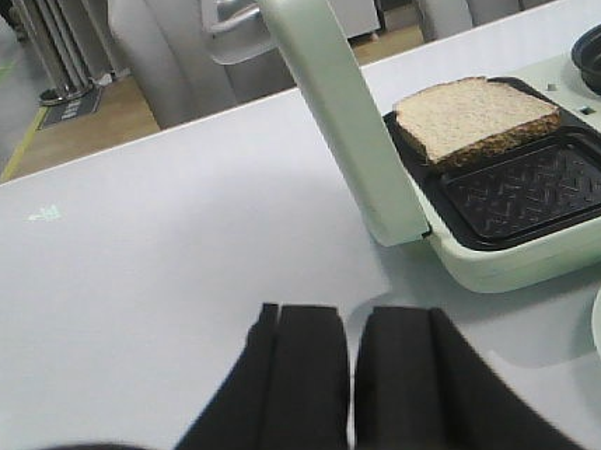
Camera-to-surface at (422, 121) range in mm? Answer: About 551 mm
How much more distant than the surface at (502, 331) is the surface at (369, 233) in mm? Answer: About 142 mm
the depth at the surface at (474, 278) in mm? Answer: About 414 mm
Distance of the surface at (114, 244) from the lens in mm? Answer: About 692 mm
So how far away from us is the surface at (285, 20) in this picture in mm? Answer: About 329 mm
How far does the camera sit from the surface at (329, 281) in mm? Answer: About 533 mm
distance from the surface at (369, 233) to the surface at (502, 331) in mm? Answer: About 170 mm
